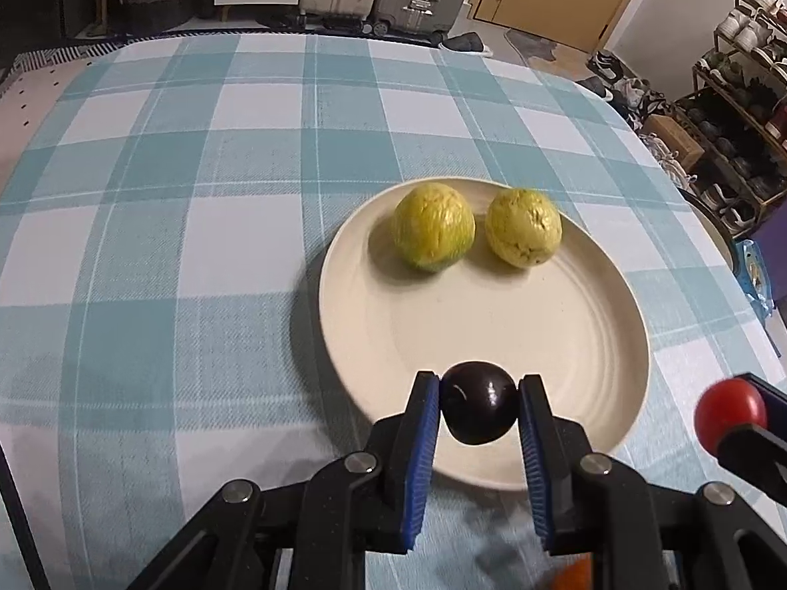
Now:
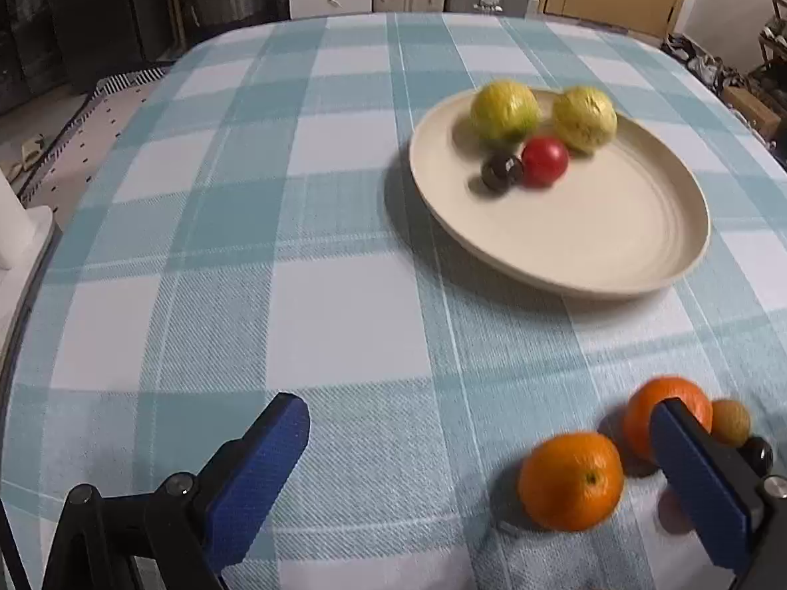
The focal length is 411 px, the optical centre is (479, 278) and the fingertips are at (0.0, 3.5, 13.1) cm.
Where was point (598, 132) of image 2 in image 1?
[540, 253]
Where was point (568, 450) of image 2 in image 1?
out of view
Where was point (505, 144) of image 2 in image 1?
[430, 269]
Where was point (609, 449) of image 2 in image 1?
out of view
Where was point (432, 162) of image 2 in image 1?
[345, 298]
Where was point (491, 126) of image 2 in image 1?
[418, 252]
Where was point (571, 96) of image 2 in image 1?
[513, 204]
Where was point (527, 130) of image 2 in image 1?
[459, 255]
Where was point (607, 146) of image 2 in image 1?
[545, 262]
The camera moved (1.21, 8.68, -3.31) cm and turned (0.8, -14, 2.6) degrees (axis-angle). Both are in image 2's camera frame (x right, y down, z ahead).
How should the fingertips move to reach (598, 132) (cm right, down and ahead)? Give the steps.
In image 1: (540, 253)
Lens distortion: too large to triangulate
Depth by eye ≈ 26.4 cm
Right of the camera ≈ 8.3 cm
Down from the camera ≈ -10.2 cm
From the fingertips = (right, down, depth) - fingertips = (8.3, -10.2, 26.4) - (0.0, 3.5, 13.1) = (8.3, -13.7, 13.3) cm
If I closed now, would that point be between the fingertips? no
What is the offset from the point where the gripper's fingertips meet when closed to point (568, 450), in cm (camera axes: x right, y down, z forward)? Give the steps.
In image 1: out of view, so can't triangulate
Depth by eye ≈ 13.7 cm
Right of the camera ≈ 3.2 cm
Down from the camera ≈ 6.2 cm
From the fingertips = (right, down, depth) - fingertips = (3.2, 6.2, 13.7) - (0.0, 3.5, 13.1) = (3.2, 2.7, 0.6) cm
If I closed now, would that point be between the fingertips? no
